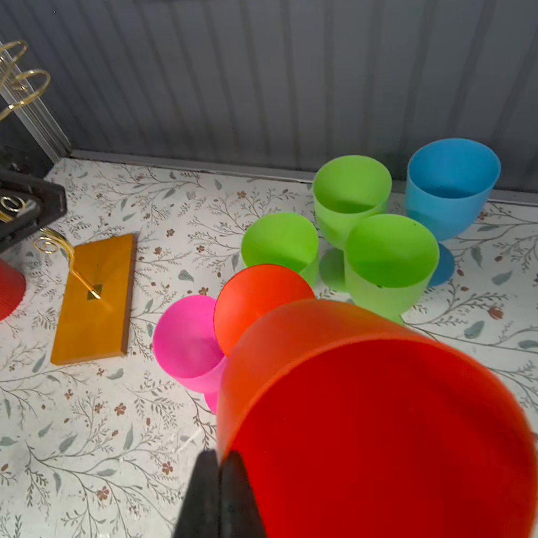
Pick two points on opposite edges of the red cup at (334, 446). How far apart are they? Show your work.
True size ≈ 8.0 cm
Edge pixels: (218, 446), (535, 446)
Apparent size = 535 − 218 = 317 px
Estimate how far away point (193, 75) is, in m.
0.604
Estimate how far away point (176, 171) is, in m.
0.741
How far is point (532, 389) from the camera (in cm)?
39.6
